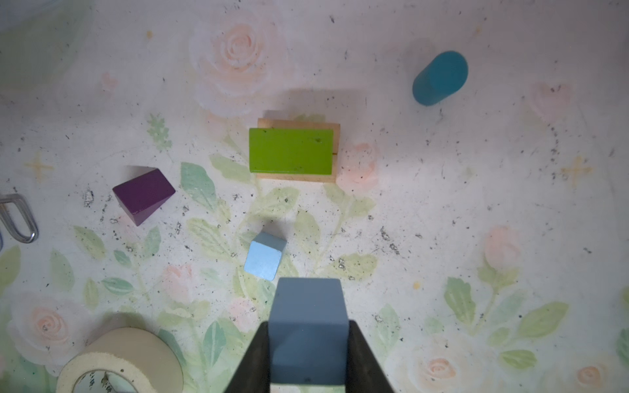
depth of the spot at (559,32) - 7 in
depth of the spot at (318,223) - 9 in
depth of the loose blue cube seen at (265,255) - 8 in
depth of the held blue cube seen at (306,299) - 4 in
